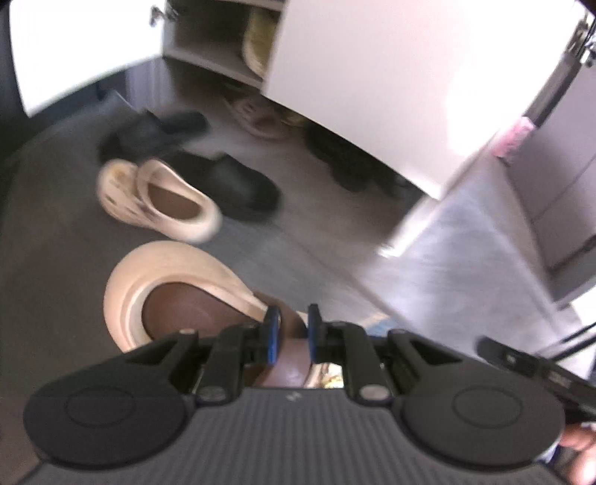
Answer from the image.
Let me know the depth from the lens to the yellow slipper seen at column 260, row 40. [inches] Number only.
17.6
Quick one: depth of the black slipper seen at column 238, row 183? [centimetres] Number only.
49.8
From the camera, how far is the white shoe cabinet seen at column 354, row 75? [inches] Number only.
14.9
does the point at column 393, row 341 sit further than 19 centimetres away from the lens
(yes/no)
no
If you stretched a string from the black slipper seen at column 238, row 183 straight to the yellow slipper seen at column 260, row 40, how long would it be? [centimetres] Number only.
30.3
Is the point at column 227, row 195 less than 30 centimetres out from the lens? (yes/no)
no
